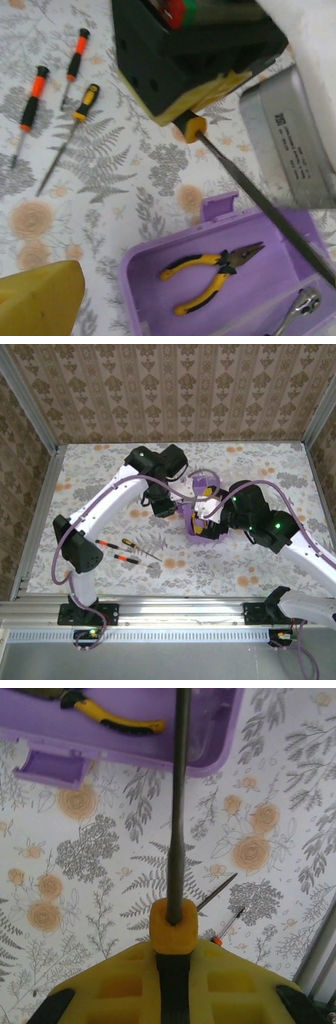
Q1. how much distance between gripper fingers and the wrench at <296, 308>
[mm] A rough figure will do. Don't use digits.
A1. two hundred fifty millimetres

